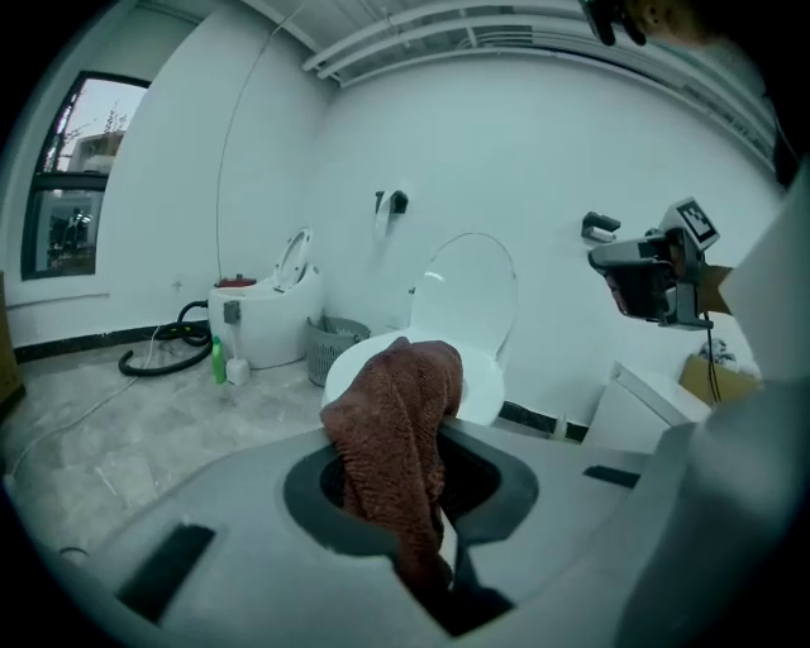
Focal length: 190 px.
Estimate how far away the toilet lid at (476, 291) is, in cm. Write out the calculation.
True span ≈ 34.9 cm
Opposite edges: (424, 272), (517, 306)
Span in pixels = √((517 − 424)² + (306 − 272)²) = 99 px
Depth = focal length × true span ÷ span in pixels = 190 × 34.9 ÷ 99 = 67.0 cm
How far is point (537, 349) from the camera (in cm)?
85.2
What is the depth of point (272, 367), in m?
0.95
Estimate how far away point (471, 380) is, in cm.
44.0
